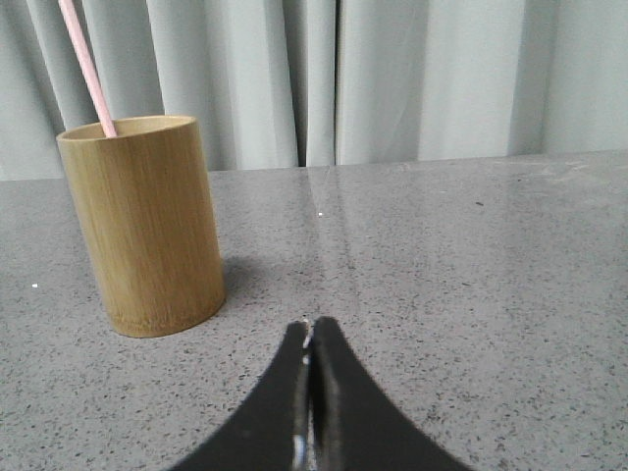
**Looking at this photo, what's the depth of the spot at pixel [235, 174]? (Unit: cm) Round it.**
68

**From this vantage point, how far off is the spot at pixel [79, 315]? (Unit: cm) Round it.**
34

**holder visible? True or false?**
true

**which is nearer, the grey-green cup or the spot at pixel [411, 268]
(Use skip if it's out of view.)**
skip

**At which pixel can you see the chopstick, and how far away, in cm? (Use skip if it's out of view.)**
[85, 67], 30 centimeters

